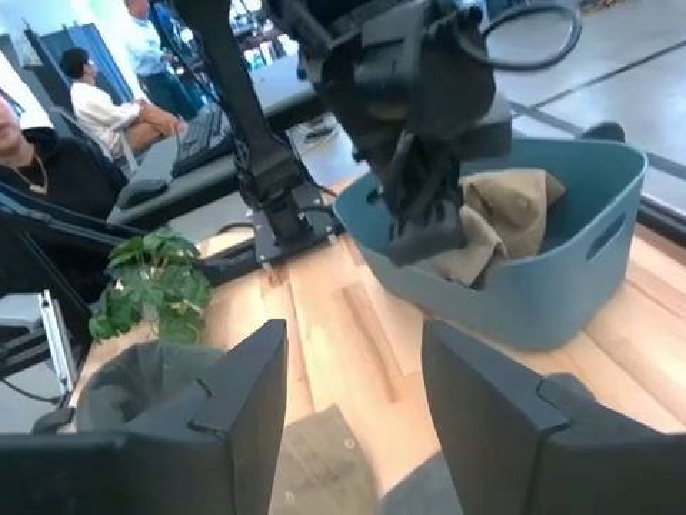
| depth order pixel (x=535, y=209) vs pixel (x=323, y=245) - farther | Pixel (x=323, y=245) |
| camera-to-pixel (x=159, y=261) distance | 61.3 cm |
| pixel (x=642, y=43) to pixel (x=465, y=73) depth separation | 289.6 cm |
